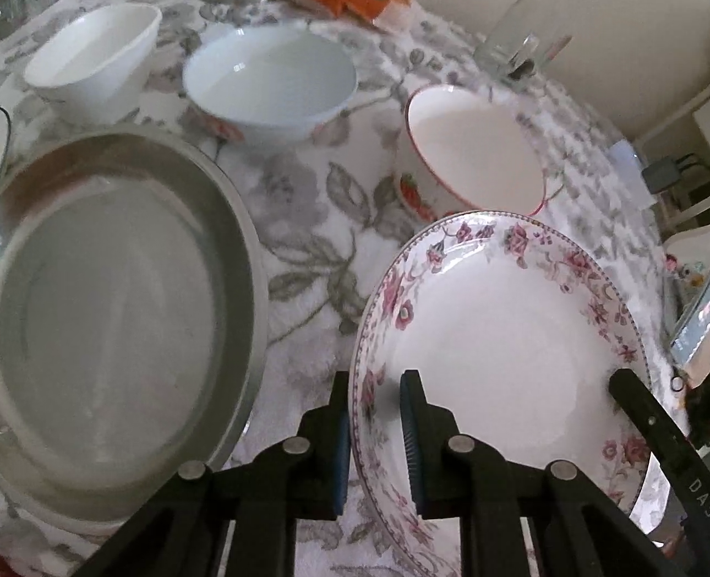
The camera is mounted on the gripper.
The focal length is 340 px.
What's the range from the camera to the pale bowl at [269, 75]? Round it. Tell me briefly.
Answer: The depth is 21 cm.
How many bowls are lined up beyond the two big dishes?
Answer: Three bowls
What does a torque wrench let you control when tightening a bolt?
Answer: It lets you control how much turning force is applied to the bolt.
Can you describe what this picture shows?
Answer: Black gripper jaws reach over a table with a flowered cloth, where a metal dish, a floral plate, some bowls and a clear glass are set out.
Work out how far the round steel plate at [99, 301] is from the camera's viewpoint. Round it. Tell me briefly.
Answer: It's about 16 cm away.
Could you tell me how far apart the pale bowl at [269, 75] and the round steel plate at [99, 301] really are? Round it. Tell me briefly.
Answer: The distance is about 20 cm.
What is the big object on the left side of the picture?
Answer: It is a round, shallow metal dish.
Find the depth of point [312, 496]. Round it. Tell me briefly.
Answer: I'd say 6 cm.
